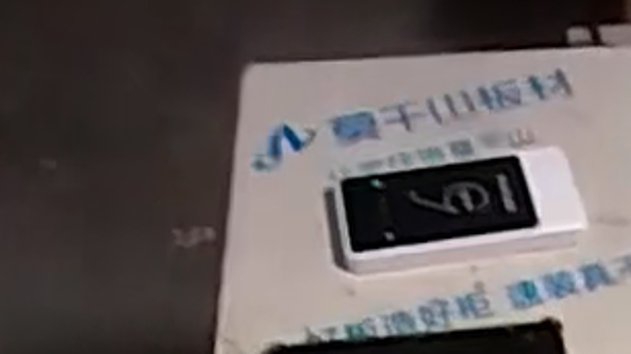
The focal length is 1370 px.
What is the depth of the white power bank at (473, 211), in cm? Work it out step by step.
Edges: (328, 231), (579, 190)
Physical size ≈ 15.2 cm
Size in pixels = √((579 − 328)² + (231 − 190)²) = 254 px
Distance from the camera = focal length × physical size ÷ size in pixels = 1370 × 15.2 ÷ 254 = 82.0 cm
